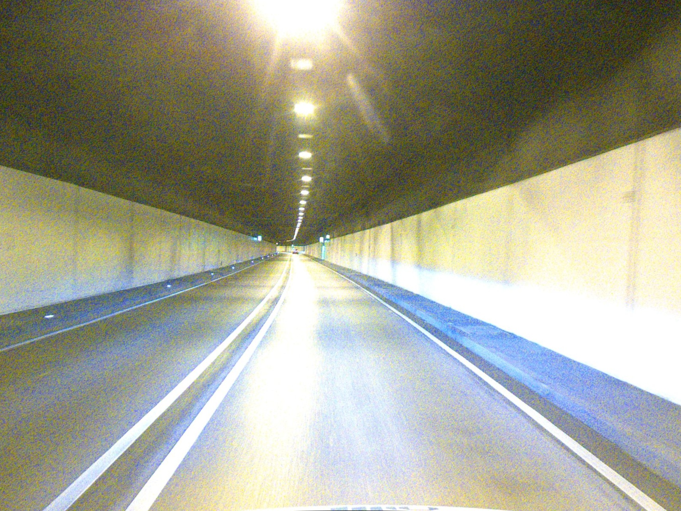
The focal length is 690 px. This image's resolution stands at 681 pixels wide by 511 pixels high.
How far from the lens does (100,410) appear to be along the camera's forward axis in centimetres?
656

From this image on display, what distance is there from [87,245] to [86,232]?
0.38m

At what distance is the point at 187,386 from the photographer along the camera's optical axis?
25.3 feet

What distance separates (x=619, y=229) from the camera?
8.15 m

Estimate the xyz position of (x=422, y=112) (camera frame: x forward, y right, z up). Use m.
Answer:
(17.63, 2.11, 3.50)

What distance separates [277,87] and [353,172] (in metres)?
16.5

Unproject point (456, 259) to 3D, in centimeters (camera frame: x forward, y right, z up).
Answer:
(1757, 298, -11)

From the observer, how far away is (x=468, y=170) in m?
16.4

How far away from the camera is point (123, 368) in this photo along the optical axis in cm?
895

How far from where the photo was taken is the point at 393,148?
23.9 metres

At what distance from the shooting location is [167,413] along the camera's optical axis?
651 cm

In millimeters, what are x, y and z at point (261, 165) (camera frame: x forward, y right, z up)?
(29081, -3362, 3640)

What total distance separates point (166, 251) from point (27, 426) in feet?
74.0

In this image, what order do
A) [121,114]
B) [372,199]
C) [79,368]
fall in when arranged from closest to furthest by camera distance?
[79,368] → [121,114] → [372,199]

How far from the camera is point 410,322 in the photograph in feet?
49.1

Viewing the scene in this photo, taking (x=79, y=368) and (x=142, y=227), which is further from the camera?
(x=142, y=227)

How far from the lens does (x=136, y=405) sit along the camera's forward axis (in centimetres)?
682

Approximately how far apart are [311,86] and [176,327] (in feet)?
18.6

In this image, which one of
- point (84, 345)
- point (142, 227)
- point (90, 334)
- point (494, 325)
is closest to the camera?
point (84, 345)

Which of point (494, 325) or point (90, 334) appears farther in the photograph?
point (494, 325)

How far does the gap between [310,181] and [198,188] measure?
5.83 metres

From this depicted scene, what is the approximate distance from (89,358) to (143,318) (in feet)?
18.6

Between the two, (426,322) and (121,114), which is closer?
(426,322)
